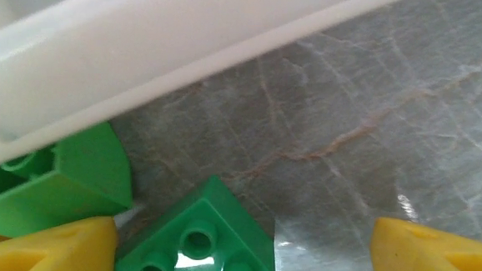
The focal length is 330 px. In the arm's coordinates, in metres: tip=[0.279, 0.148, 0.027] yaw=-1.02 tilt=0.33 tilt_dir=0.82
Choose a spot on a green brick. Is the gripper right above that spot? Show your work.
Green brick: pixel (195, 258)
Where the gripper would land: (245, 233)
Error right in the picture ≈ -0.013 m
Error up in the picture ≈ -0.002 m
Picture right, in the arm's axes = (cos(yaw), sin(yaw)) = (cos(-1.02), sin(-1.02)) = (0.523, -0.852)
Picture up, in the arm's axes = (-sin(yaw), cos(yaw)) = (0.852, 0.523)
Move = error right × picture right + error up × picture up = -0.013 × (0.523, -0.852) + (-0.002) × (0.852, 0.523) = (-0.009, 0.010) m
Target = tip + move = (0.279, 0.148) + (-0.009, 0.010) = (0.270, 0.158) m
Distance to move = √((-0.009)² + 0.010²) = 0.013 m
Lined up (within 0.02 m)? 0.013 < 0.02, so yes
